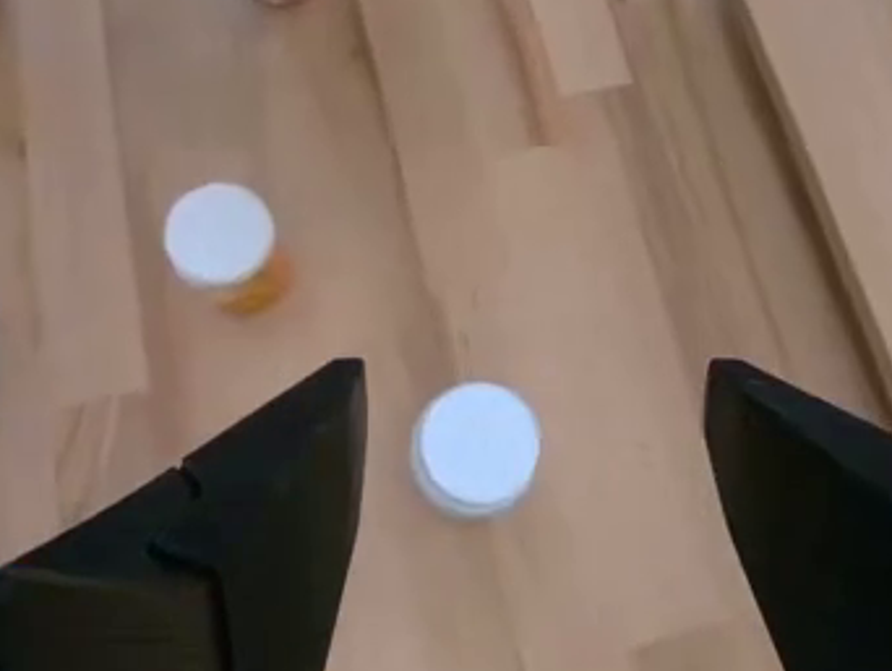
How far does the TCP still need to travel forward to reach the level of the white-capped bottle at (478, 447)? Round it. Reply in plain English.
The along-axis distance from the fingertips to the white-capped bottle at (478, 447) works out to 16cm.
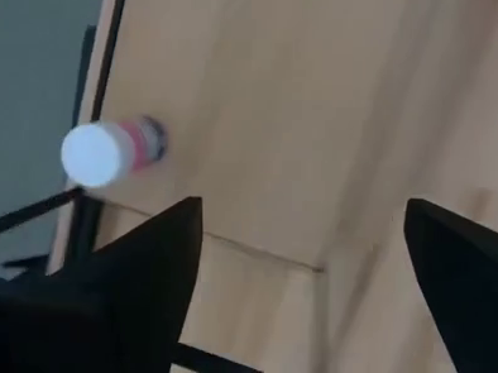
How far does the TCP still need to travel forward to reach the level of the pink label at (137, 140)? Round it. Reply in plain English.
The along-axis distance from the fingertips to the pink label at (137, 140) works out to 15cm.
